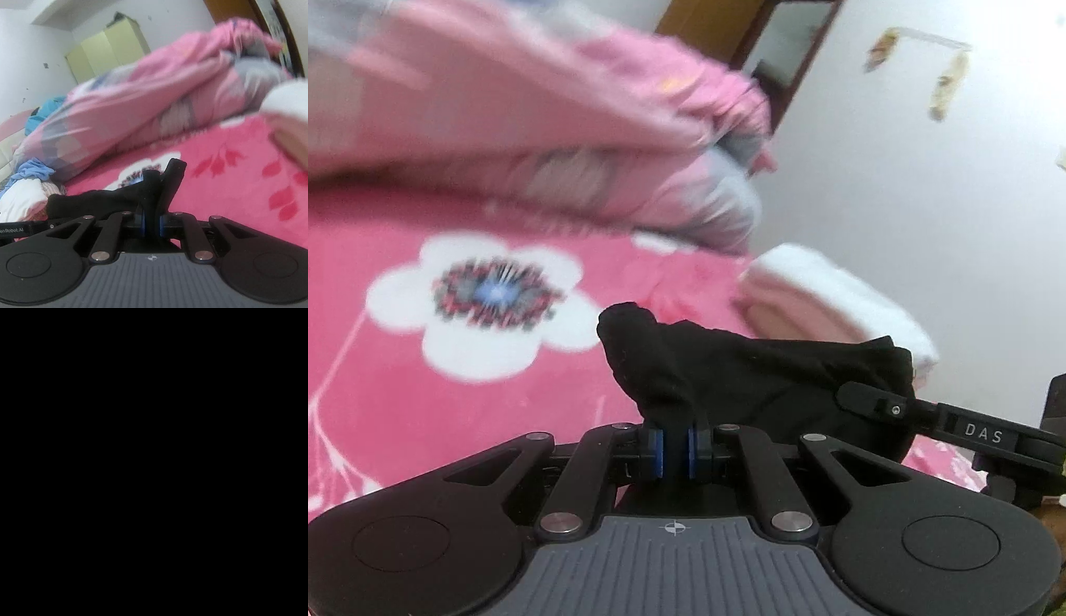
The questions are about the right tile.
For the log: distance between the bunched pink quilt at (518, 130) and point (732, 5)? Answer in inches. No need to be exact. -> Around 95 inches
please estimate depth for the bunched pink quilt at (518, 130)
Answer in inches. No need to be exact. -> Around 16 inches
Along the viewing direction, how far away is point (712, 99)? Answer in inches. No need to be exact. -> Around 29 inches
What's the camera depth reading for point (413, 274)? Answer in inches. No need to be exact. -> Around 13 inches
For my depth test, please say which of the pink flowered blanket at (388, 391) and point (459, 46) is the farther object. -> Point (459, 46)
